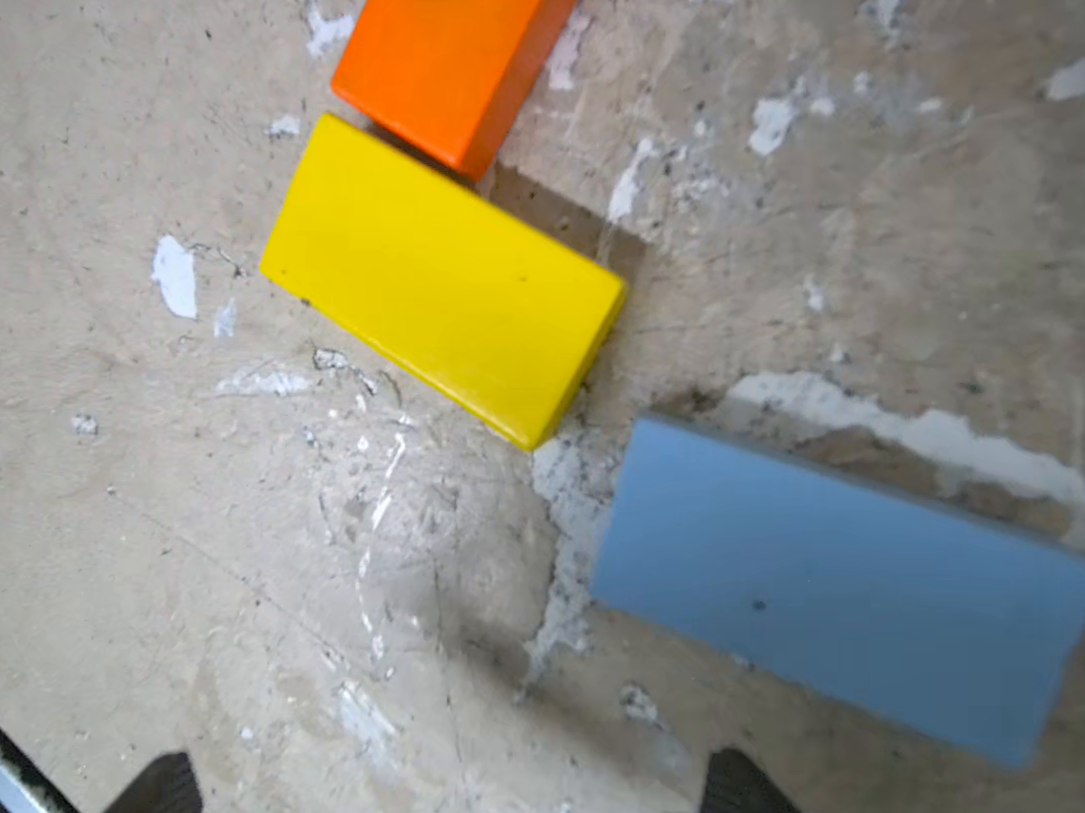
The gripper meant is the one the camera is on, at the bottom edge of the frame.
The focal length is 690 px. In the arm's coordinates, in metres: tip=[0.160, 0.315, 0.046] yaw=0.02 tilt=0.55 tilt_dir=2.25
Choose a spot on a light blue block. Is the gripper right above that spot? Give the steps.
Light blue block: at (844, 585)
Where the gripper would land: (515, 678)
Offset right in the image: about 0.052 m
Offset up in the image: about 0.026 m
Image right, in the arm's axes = (cos(yaw), sin(yaw)) = (cos(0.02), sin(0.02)) = (1.000, 0.020)
Image up, in the arm's axes = (-sin(yaw), cos(yaw)) = (-0.020, 1.000)
Move = offset right * image right + offset up * image up = 0.052 * (1.000, 0.020) + 0.026 * (-0.020, 1.000) = (0.051, 0.027) m
Target = tip + move = (0.160, 0.315) + (0.051, 0.027) = (0.211, 0.342) m
Distance to move = sqrt(0.051^2 + 0.027^2) = 0.058 m
Lined up (within 0.02 m)? 0.058 >= 0.02, so no
